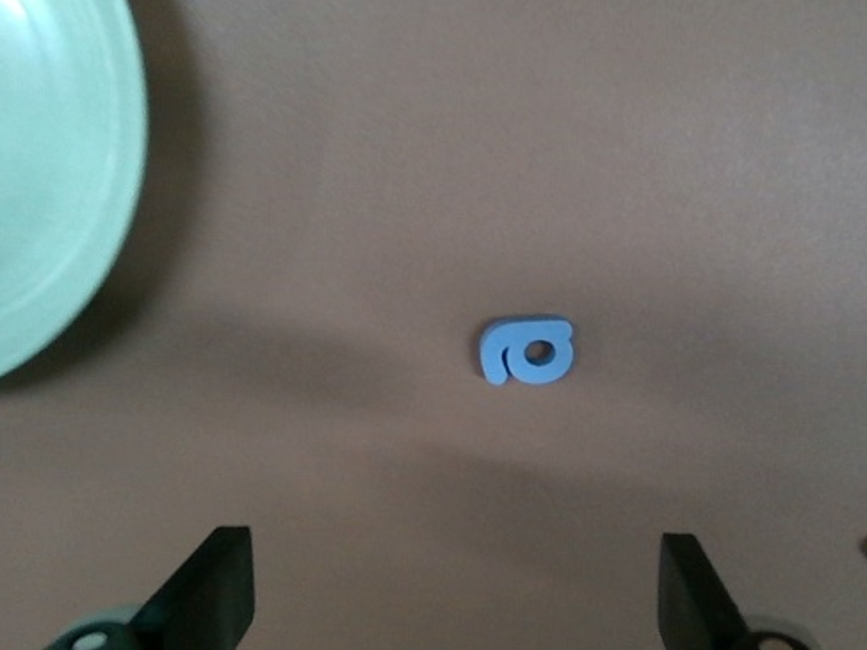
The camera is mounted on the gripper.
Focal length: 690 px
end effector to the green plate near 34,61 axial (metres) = 0.061
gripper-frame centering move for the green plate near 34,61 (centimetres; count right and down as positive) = -13.6, -13.4
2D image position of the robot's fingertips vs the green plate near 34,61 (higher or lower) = lower
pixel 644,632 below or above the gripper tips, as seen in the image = below
